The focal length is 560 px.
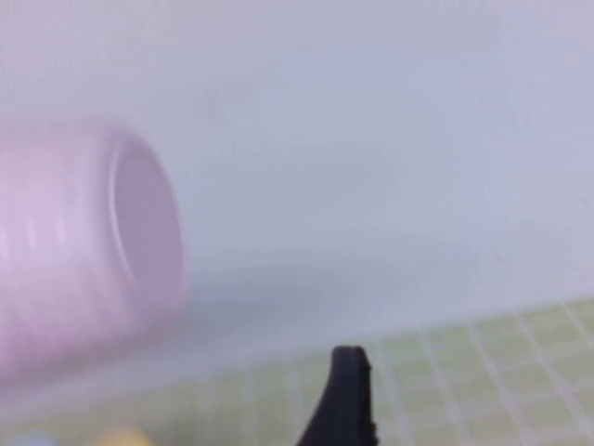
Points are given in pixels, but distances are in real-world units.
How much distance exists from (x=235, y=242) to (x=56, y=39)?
0.230 meters

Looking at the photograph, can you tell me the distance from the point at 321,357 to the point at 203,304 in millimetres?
151

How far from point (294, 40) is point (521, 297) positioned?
0.366 metres

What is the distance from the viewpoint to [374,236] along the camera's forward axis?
0.546m

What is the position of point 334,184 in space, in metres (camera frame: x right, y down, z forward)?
(0.040, -0.042, 0.506)

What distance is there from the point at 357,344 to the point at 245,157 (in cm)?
26.9

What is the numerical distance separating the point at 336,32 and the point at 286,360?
0.376 metres

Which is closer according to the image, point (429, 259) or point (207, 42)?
point (207, 42)

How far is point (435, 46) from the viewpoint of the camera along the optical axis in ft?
1.424

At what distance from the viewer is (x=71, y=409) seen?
0.686 meters

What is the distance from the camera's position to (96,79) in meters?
0.446

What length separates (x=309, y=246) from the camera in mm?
551

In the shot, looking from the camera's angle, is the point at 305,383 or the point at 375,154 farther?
the point at 305,383

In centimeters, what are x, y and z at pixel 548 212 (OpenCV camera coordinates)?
(24.2, -1.8, 53.2)

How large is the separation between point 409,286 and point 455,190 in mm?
124

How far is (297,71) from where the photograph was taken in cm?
44.3

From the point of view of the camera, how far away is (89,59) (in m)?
0.435

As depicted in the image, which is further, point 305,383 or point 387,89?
point 305,383

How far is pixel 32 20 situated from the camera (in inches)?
16.37

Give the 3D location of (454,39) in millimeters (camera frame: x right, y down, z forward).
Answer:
(125, -146, 431)

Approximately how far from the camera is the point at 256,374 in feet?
2.119
